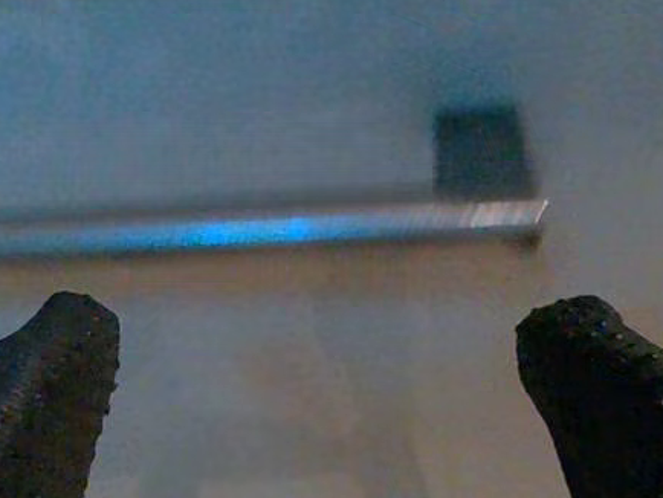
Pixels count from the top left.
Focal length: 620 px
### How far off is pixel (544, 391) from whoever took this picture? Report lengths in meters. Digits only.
0.097

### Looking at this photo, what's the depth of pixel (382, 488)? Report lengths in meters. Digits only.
0.221

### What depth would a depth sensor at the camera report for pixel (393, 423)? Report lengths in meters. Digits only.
0.187

